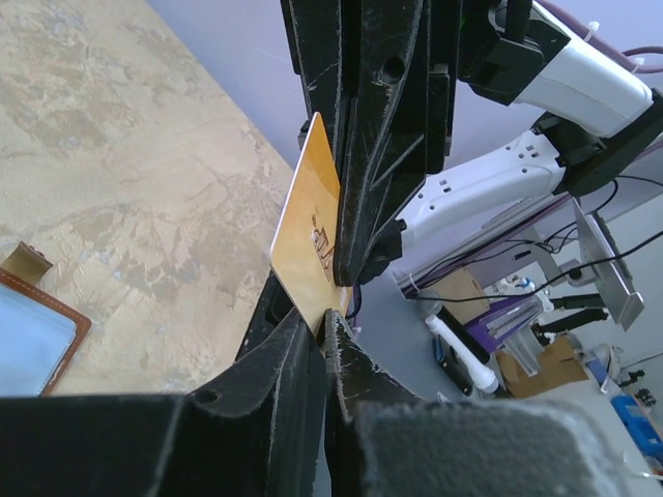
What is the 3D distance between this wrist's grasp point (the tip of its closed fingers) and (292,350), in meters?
0.044

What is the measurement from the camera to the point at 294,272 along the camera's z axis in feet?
0.377

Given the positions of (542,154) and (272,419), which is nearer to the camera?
(272,419)

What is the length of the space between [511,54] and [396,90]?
149 millimetres

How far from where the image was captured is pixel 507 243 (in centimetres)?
78.5

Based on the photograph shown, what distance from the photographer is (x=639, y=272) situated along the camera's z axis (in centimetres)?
253.2

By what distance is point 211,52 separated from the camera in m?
0.650

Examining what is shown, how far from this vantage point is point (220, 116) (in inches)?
23.70

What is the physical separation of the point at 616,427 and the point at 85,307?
9.731 feet

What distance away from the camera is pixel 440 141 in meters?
0.189

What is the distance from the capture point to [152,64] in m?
0.523

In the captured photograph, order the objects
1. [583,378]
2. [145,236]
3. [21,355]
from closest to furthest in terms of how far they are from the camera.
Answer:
[21,355]
[145,236]
[583,378]

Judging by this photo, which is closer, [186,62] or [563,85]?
[563,85]

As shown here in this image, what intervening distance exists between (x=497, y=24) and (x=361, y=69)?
0.497ft

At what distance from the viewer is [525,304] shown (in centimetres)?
91.4

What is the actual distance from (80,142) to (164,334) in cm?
18.8

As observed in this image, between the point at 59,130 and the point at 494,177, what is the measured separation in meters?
0.419

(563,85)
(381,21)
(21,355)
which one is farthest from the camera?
(563,85)

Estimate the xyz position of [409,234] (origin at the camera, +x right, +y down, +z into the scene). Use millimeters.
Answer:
(77, -19, 434)

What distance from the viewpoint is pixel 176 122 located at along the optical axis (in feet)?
1.625

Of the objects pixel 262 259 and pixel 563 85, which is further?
pixel 262 259

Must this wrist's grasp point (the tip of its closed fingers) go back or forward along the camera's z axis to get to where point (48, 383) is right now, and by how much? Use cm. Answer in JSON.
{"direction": "forward", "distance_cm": 7.7}

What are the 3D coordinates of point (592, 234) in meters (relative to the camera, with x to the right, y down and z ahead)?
(0.414, -0.028, 0.652)

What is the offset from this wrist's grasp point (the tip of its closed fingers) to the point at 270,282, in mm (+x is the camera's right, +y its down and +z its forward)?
(-71, 11, 326)

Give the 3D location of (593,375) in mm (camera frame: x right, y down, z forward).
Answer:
(1675, 812, 2626)

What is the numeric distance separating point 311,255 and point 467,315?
84.7 centimetres

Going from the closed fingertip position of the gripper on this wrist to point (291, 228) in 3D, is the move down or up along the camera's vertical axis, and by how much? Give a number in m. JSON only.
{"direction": "up", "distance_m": 0.031}
